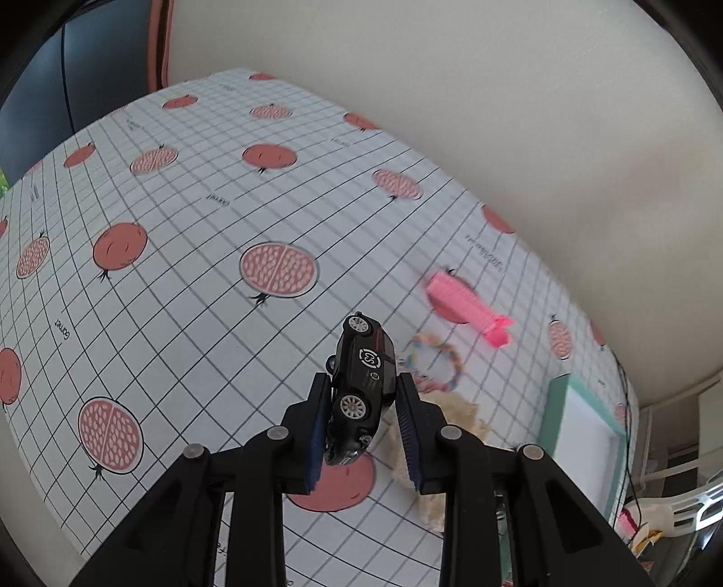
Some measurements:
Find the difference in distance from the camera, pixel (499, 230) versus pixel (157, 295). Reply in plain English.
In this image, pixel (499, 230) is behind pixel (157, 295) by roughly 19.4 cm.
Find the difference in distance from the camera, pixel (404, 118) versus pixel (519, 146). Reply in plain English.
In this image, pixel (404, 118) is behind pixel (519, 146) by roughly 8.5 cm.
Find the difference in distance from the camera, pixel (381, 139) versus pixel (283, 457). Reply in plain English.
In this image, pixel (381, 139) is behind pixel (283, 457) by roughly 33.3 cm.
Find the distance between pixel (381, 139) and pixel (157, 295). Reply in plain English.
The real-world distance between pixel (381, 139) and pixel (157, 295) is approximately 40.2 cm.
